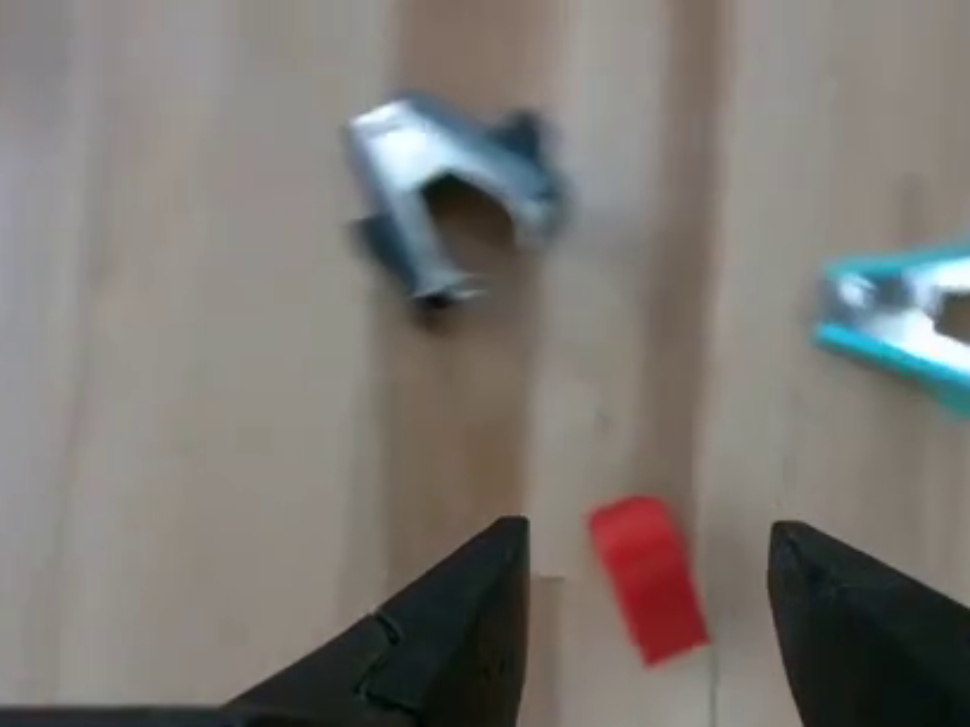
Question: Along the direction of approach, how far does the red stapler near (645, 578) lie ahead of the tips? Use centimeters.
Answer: ~5.8 cm

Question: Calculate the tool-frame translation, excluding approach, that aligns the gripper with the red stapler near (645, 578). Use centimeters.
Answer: right: 0.4 cm and down: 3.6 cm

